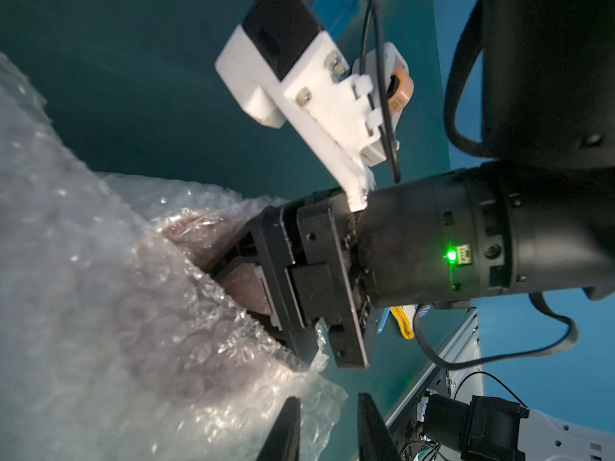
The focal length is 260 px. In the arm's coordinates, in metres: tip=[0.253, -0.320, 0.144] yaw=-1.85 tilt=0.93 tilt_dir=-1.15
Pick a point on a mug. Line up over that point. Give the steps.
Mug: at (198, 231)
Spot straight below the gripper: (202, 326)
Error right in the picture: about -0.025 m
Error up in the picture: about 0.056 m
Picture right, in the arm's axes = (cos(yaw), sin(yaw)) = (cos(-1.85), sin(-1.85)) = (-0.276, -0.961)
Picture up, in the arm's axes = (-sin(yaw), cos(yaw)) = (0.961, -0.276)
Move = error right * picture right + error up * picture up = -0.025 * (-0.276, -0.961) + 0.056 * (0.961, -0.276) = (0.061, 0.009) m
Goal = tip + move = (0.253, -0.320) + (0.061, 0.009) = (0.314, -0.311) m
Distance to move = sqrt(0.061^2 + 0.009^2) = 0.062 m
Lined up before the move (within 0.02 m)? 0.062 >= 0.02, so no
